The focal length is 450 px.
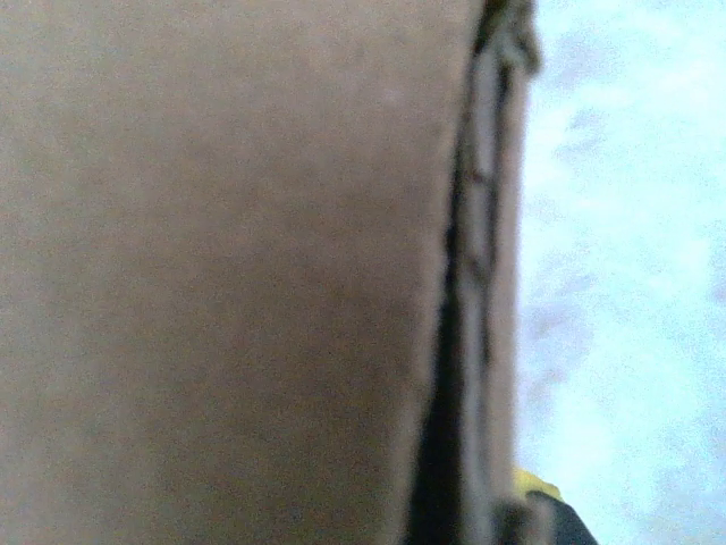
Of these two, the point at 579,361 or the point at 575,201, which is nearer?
the point at 579,361

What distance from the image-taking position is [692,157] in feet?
0.670

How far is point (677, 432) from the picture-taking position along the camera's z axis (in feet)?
0.545

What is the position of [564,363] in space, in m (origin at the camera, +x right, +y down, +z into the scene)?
(0.079, 0.034, 0.175)

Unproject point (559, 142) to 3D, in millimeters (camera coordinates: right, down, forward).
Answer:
(92, -63, 208)

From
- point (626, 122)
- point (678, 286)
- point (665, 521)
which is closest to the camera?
point (665, 521)

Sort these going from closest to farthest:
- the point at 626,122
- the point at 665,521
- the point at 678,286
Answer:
the point at 665,521 → the point at 678,286 → the point at 626,122

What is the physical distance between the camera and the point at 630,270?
187 mm

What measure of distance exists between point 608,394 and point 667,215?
86 mm

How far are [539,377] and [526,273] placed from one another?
0.141 ft

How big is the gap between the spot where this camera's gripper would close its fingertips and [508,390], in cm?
9.7

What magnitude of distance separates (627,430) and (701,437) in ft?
0.089

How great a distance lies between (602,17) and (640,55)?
2.9 cm

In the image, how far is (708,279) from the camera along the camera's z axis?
7.30 inches

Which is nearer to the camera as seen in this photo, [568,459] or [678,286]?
[568,459]

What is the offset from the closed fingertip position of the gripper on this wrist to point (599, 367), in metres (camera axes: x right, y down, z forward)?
(0.092, 0.000, 0.081)

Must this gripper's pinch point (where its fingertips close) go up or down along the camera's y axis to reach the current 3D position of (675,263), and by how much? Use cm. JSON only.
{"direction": "up", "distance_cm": 4.1}

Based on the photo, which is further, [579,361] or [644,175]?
[644,175]

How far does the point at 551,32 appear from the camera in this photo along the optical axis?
229mm

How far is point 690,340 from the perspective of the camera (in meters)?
0.177

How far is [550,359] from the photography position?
0.576 feet

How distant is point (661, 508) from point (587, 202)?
123 millimetres

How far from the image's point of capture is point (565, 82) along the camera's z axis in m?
0.219

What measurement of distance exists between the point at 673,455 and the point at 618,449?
0.065 ft

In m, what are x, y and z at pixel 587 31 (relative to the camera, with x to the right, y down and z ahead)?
(0.116, -0.128, 0.229)

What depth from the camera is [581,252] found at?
19.0 centimetres
